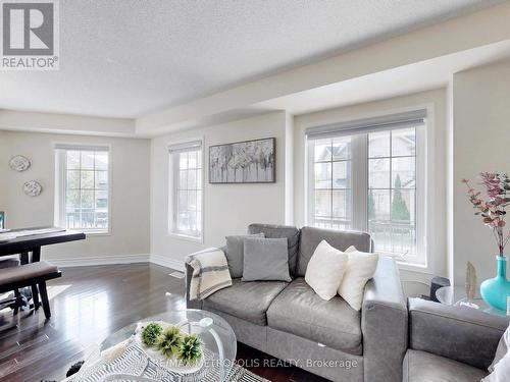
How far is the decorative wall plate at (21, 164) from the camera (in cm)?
392.6
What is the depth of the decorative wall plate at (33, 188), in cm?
398.4
